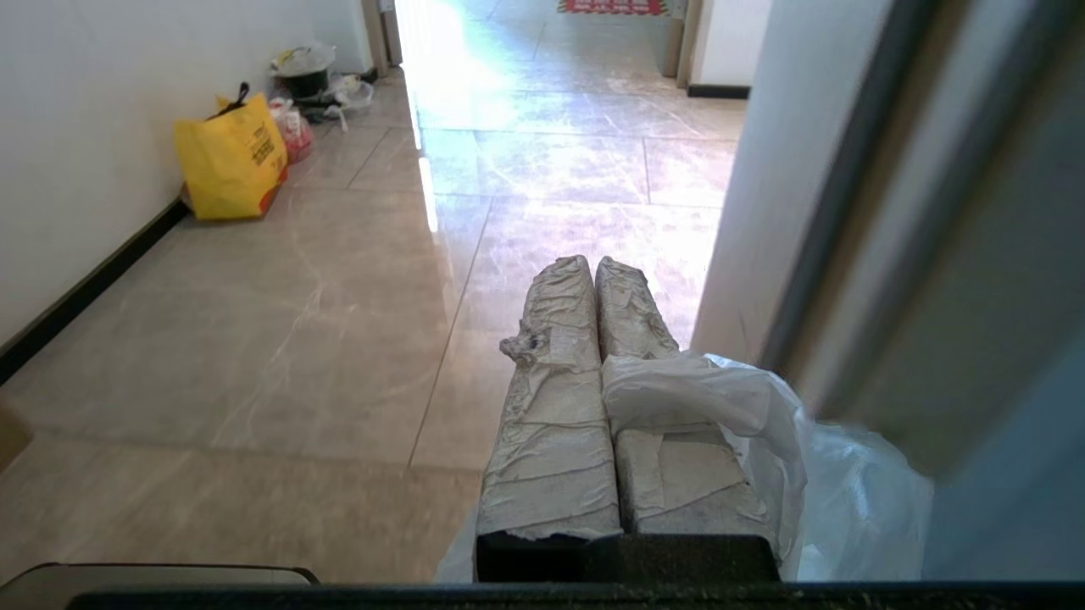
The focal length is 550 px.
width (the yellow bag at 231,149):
25 cm
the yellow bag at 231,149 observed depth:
129 cm
